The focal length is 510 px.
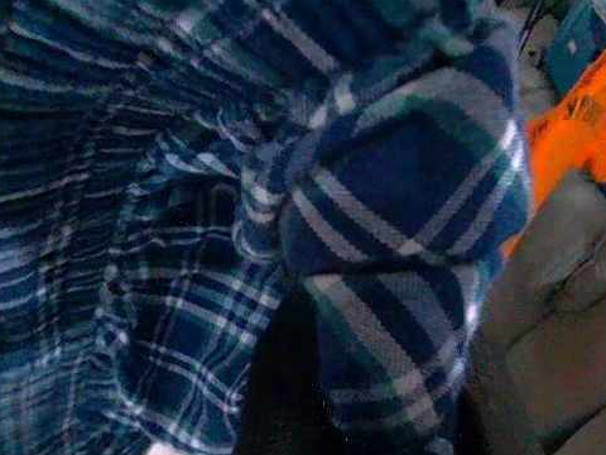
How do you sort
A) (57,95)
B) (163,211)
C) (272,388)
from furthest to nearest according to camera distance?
(163,211) > (57,95) > (272,388)

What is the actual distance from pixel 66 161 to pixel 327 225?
0.066 metres

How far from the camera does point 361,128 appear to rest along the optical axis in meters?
0.061

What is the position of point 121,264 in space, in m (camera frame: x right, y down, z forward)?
(-0.046, 0.010, 0.133)

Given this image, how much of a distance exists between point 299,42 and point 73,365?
0.369ft

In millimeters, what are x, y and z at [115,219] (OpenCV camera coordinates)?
(-45, -2, 124)

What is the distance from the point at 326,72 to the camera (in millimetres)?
66

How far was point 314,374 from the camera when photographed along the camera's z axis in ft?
0.213

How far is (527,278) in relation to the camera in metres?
0.782

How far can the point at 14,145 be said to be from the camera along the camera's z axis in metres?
0.091

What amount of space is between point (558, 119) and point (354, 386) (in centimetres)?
43.2

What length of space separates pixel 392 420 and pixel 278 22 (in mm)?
51

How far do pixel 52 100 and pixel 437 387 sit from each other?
0.075 metres

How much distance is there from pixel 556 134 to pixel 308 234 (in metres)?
0.427

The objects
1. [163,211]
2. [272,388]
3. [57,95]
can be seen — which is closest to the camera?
[272,388]

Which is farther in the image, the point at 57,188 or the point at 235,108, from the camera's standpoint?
the point at 57,188

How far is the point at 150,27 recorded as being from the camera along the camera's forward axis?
7.2cm

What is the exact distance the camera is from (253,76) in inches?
2.85

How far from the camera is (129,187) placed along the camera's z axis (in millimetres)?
120

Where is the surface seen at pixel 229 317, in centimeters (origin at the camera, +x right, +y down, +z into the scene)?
(-1.9, 2.3, 13.3)

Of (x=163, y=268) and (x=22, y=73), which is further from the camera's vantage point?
(x=163, y=268)

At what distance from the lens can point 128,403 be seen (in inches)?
5.83

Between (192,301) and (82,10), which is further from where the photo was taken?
(192,301)
